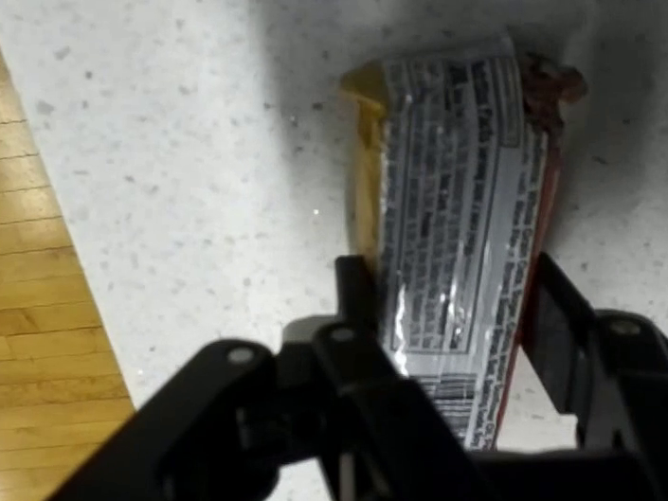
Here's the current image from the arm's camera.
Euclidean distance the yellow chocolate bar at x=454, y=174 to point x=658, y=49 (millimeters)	58
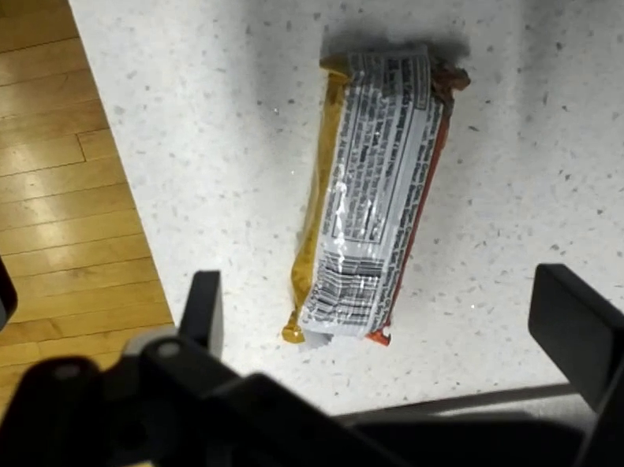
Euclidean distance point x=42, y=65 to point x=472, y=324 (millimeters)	1036
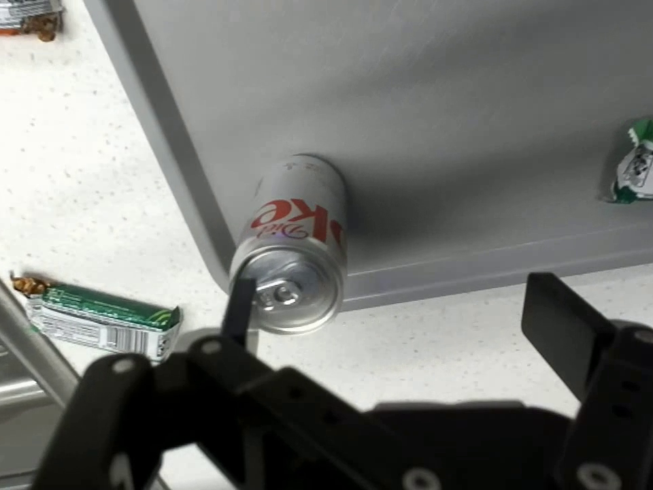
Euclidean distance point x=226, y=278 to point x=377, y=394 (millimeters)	172
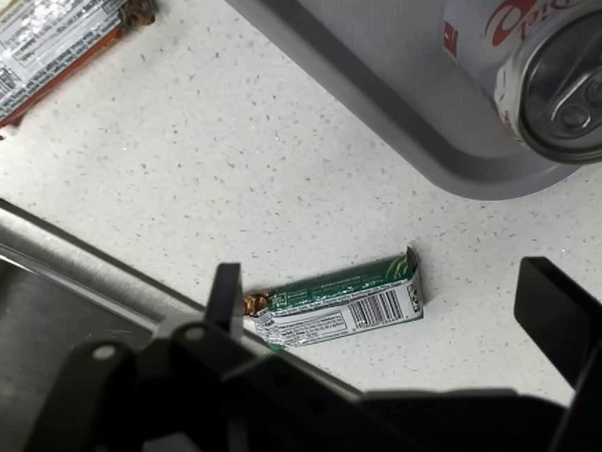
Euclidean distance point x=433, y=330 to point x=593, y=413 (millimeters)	303
